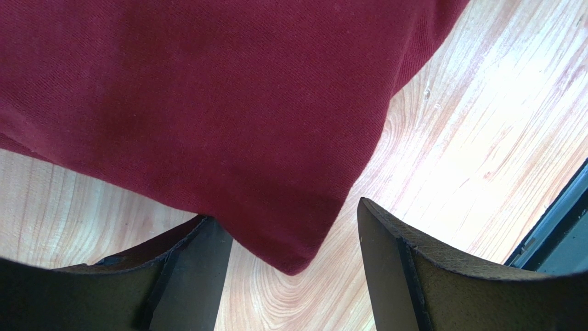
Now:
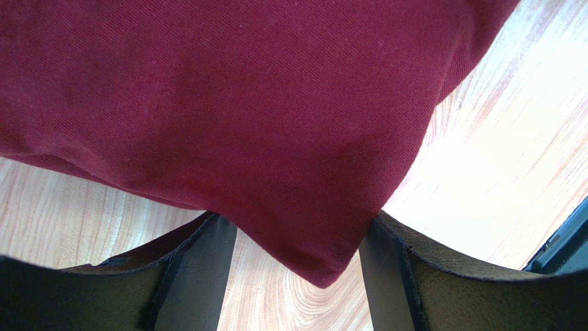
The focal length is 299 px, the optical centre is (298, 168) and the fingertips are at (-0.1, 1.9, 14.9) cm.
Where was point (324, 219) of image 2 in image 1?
[285, 203]
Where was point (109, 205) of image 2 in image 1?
[57, 187]
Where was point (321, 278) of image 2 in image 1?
[288, 264]
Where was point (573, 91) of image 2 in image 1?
[538, 85]
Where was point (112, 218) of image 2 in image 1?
[60, 202]
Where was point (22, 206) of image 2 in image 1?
out of view
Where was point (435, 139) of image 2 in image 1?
[405, 129]
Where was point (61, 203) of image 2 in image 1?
[2, 183]
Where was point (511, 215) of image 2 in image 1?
[485, 213]
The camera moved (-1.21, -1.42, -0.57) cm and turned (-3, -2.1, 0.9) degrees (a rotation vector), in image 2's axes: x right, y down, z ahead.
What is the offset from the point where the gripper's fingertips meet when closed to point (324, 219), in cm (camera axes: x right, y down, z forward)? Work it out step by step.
Match in image 1: (285, 203)
Lens distortion: small
Corrected for the turn = (285, 203) rotated by (3, 2.1, -0.9) degrees = (296, 187)
Shift in y = 187 - 219 = -32 px
Pixels from centre = 187 - 168 = 19 px
Depth = (focal length * move down - pixels from centre * move ahead) / shift = (299 * (-1.42) - 19 * (-0.57)) / (-32) = (-424.58 - (-10.83)) / (-32) = -413.75 / (-32) = 12.9 cm
Right of the camera = (x - centre x) * depth / focal length = (324 - 298) * 12.9 / 299 = 1.1 cm
Down from the camera = (y - centre y) * depth / focal length = (219 - 168) * 12.9 / 299 = 2.2 cm
Offset = (right, down, depth) - fingertips = (1.1, 2.2, 12.9) - (-0.1, 1.9, 14.9) = (1.2, 0.3, -2.0) cm
Is that point where the fingertips would close? maybe
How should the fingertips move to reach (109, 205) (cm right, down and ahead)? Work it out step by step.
Match in image 1: (57, 187)
Lens distortion: small
Corrected for the turn = (57, 187) rotated by (3, 2.1, -0.9) degrees = (75, 175)
Shift in x = 75 - 109 = -34 px
Pixels from centre = 75 - 298 = -223 px
Depth = (focal length * move right - pixels from centre * move ahead) / shift = (299 * (-1.21) - (-223) * (-0.57)) / (-34) = (-361.79 - 127.11) / (-34) = -488.9 / (-34) = 14.4 cm
Right of the camera = (x - centre x) * depth / focal length = (109 - 298) * 14.4 / 299 = -9.1 cm
Down from the camera = (y - centre y) * depth / focal length = (205 - 168) * 14.4 / 299 = 1.8 cm
Offset = (right, down, depth) - fingertips = (-9.1, 1.8, 14.4) - (-0.1, 1.9, 14.9) = (-9.0, -0.1, -0.5) cm
Is that point where the fingertips would close? no
